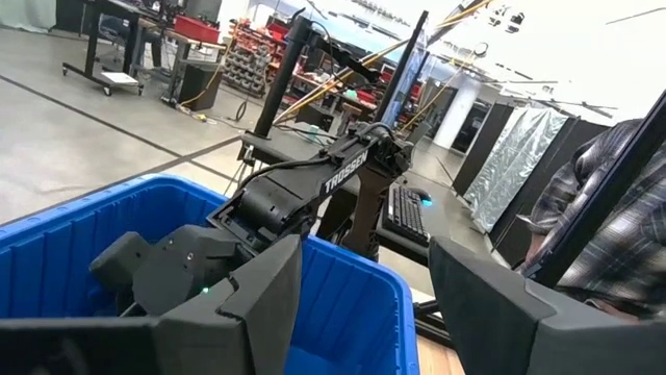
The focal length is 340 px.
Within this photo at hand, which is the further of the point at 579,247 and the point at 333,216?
the point at 333,216

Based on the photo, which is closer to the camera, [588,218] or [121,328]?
[121,328]

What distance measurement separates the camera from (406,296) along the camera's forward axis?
0.478 meters

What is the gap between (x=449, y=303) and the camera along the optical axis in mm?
90

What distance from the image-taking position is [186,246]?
0.285 m

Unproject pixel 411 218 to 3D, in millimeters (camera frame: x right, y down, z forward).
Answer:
(252, 92, 1120)

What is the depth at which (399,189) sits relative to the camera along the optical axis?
1370 millimetres

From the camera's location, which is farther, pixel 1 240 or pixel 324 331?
pixel 324 331

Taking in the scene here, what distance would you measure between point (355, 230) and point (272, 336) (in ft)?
1.986

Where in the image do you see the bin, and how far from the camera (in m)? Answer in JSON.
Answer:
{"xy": [62, 240], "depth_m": 0.366}

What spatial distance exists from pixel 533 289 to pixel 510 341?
0.012 m

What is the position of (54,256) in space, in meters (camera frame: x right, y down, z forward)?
(-0.306, 0.072, 0.362)

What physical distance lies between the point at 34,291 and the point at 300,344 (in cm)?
39.0

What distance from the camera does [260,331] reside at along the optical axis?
0.210ft

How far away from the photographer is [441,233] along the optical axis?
1134 mm

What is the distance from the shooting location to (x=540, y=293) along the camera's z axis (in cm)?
6.8

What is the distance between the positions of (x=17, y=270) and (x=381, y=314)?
1.423 feet

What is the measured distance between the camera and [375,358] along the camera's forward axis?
0.453 m
